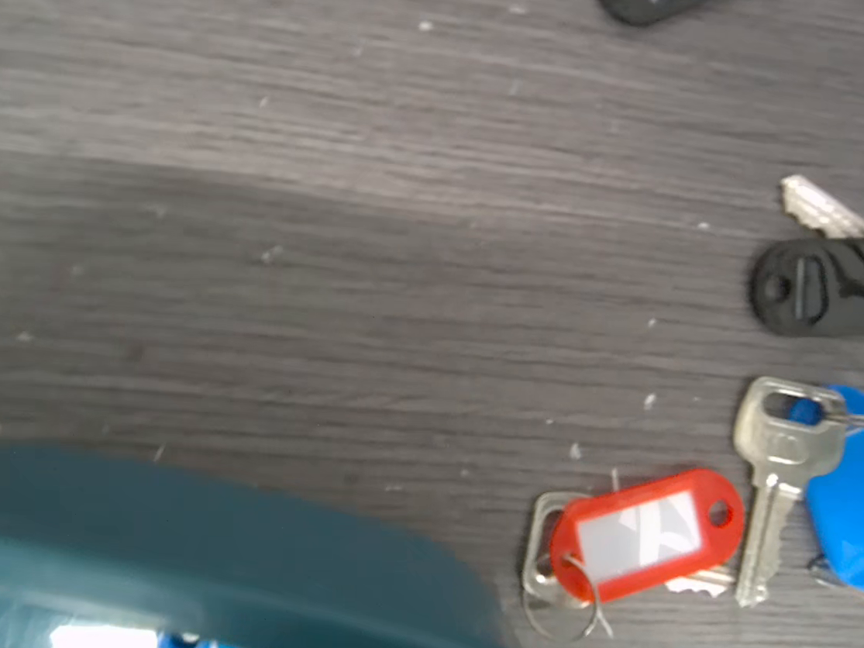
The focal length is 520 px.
> Give me the width of the red-tagged key @ (664, 529), please. Use m.
~0.022m
> What's the range from the camera to the red-tagged key @ (664, 529) (m)?
~0.121m
> Next: overall length of the red-tagged key @ (664, 529). Use m.
~0.048m
